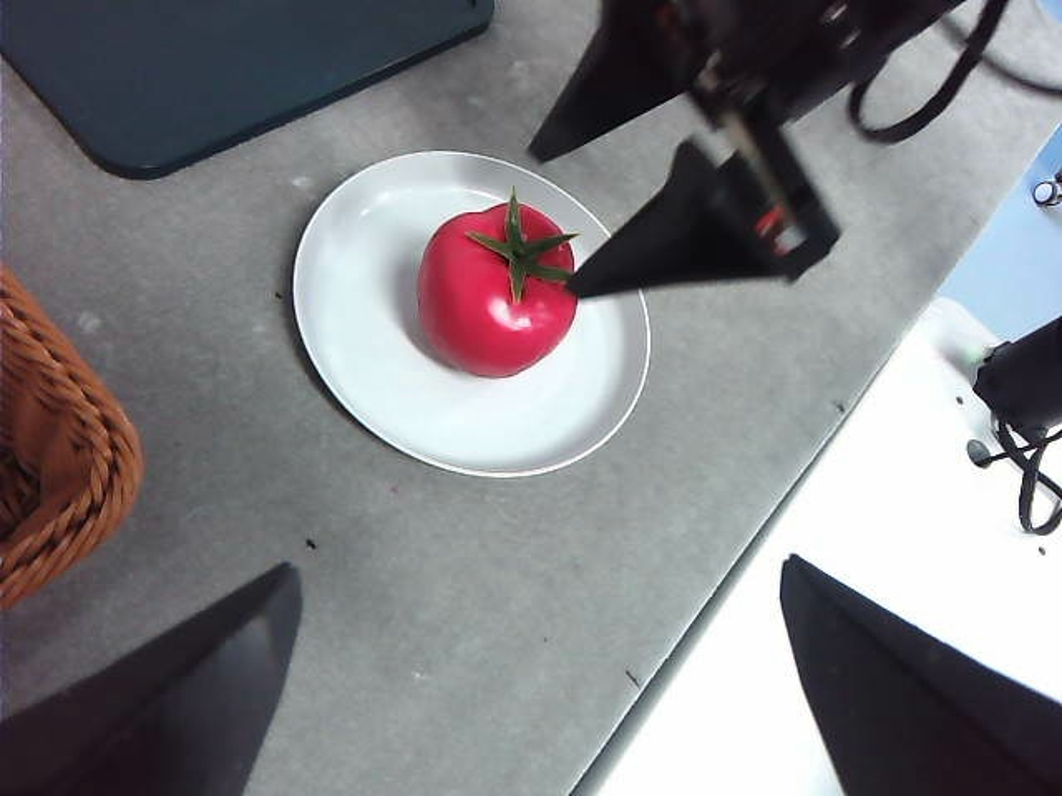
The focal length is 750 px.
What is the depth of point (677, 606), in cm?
37.5
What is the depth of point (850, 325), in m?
0.50
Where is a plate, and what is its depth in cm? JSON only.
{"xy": [533, 422], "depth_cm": 38.3}
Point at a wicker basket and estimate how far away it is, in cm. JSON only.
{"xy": [72, 463], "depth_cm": 25.8}
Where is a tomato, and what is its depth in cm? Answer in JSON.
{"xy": [495, 302], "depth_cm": 34.0}
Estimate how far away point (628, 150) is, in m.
0.49
